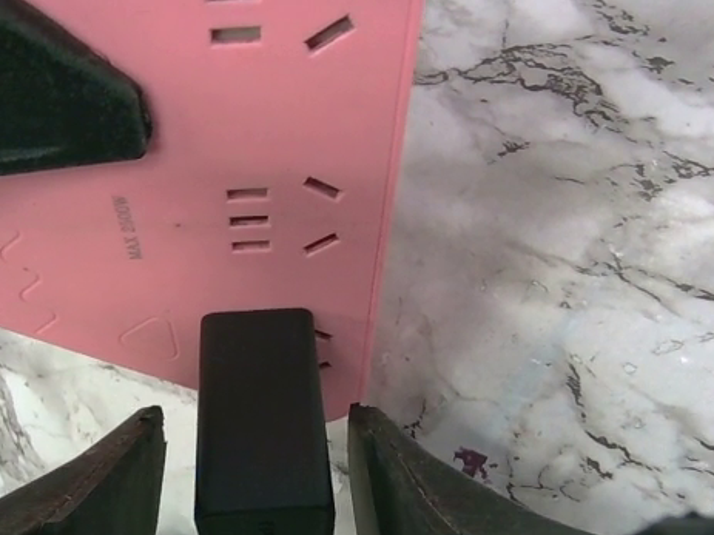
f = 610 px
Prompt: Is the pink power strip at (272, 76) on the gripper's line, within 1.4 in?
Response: No

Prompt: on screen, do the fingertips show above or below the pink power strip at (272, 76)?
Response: Below

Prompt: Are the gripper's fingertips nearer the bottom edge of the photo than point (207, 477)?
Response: No

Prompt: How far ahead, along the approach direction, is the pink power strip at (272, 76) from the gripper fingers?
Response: 12 mm

